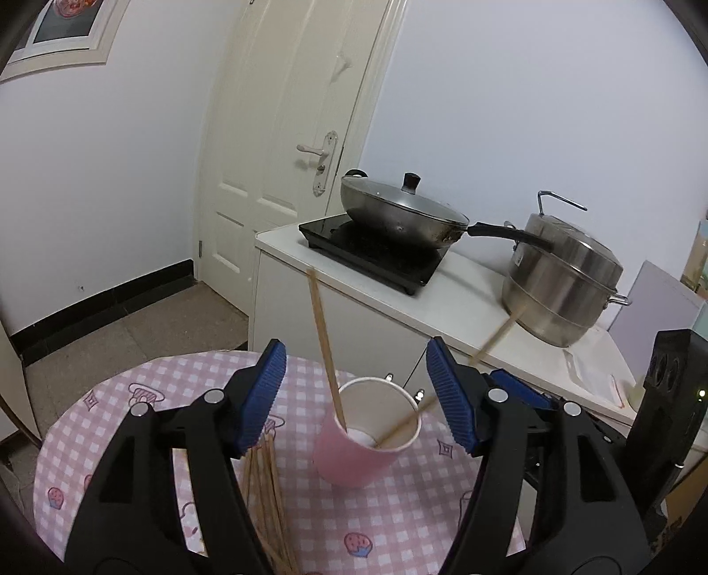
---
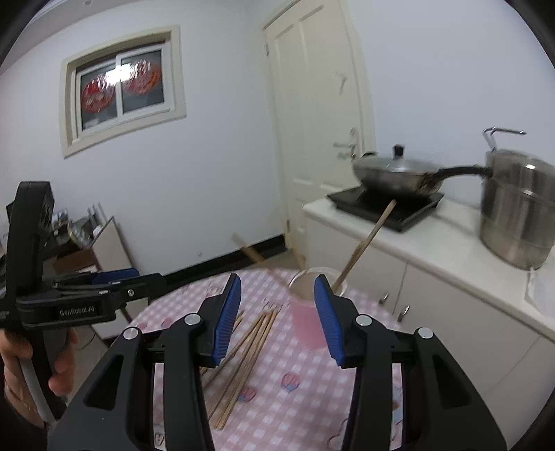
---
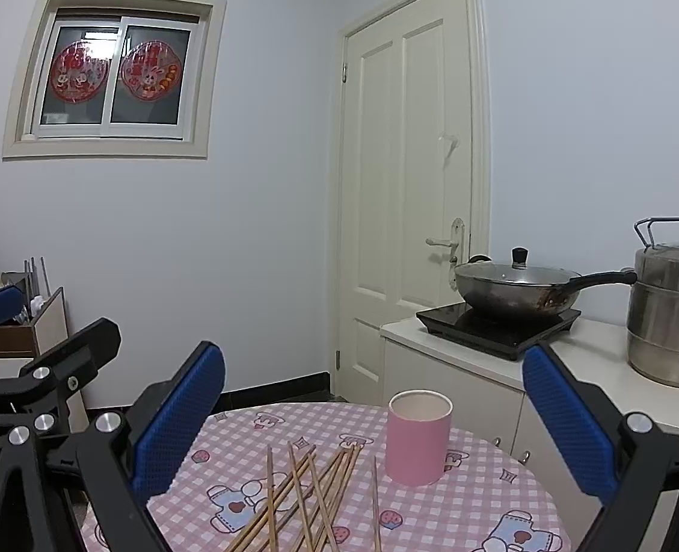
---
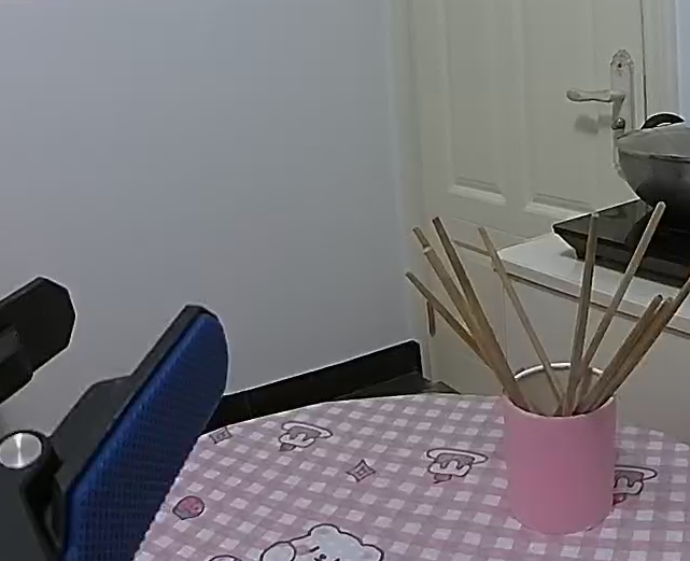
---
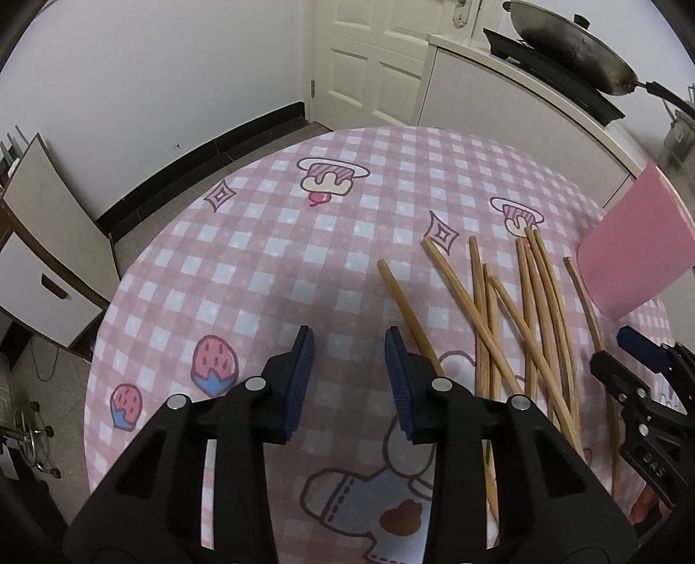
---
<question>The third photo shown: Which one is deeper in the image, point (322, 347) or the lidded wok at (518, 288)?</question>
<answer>Point (322, 347)</answer>
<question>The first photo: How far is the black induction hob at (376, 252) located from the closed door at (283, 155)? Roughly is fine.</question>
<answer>74 cm</answer>
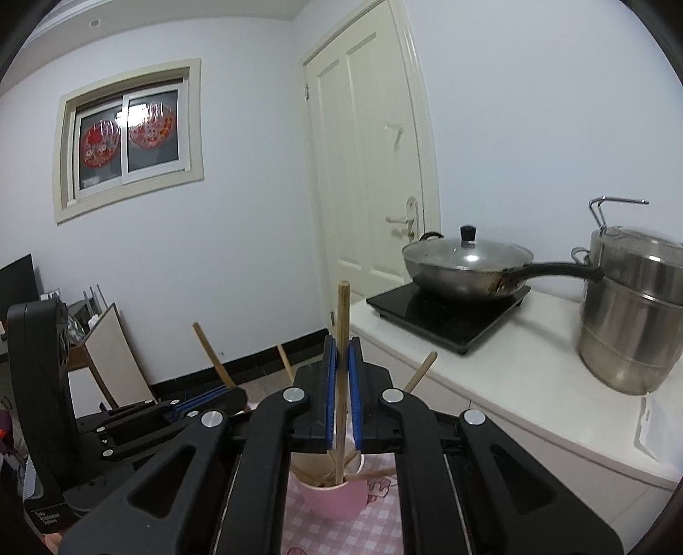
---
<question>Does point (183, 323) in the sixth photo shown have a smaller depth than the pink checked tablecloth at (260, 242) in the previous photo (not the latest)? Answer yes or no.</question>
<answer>No</answer>
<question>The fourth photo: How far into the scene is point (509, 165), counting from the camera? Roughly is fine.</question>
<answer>155 cm</answer>
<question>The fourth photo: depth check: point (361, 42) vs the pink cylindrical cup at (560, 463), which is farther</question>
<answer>Point (361, 42)</answer>
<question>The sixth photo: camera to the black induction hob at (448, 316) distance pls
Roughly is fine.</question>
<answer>49 cm</answer>
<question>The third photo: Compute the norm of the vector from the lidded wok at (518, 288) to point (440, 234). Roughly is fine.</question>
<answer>67 cm</answer>
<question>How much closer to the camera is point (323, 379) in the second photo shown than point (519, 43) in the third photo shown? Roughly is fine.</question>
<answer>68 cm</answer>
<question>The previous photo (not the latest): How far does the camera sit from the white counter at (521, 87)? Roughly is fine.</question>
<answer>28 cm</answer>
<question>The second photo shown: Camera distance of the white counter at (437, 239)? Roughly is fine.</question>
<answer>41 cm</answer>
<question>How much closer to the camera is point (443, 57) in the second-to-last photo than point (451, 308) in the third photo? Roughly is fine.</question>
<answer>56 cm</answer>
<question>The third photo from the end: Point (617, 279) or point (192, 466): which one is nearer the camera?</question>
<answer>Point (192, 466)</answer>
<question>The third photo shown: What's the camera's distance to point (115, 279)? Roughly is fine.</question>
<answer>146 cm</answer>
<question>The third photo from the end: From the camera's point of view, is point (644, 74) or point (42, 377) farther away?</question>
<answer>Point (42, 377)</answer>
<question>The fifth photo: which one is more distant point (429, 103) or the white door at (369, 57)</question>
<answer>The white door at (369, 57)</answer>
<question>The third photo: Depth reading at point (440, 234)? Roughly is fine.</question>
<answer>133 cm</answer>
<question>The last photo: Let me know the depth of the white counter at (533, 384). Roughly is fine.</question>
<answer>31 cm</answer>
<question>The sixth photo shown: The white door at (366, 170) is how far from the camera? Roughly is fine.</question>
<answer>115 cm</answer>
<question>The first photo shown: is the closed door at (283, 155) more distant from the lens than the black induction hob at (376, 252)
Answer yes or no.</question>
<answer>Yes</answer>
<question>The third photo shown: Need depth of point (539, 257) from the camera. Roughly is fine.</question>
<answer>100 cm</answer>
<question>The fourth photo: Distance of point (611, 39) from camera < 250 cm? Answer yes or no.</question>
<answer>Yes</answer>
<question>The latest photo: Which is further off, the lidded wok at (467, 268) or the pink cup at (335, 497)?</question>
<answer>The lidded wok</answer>
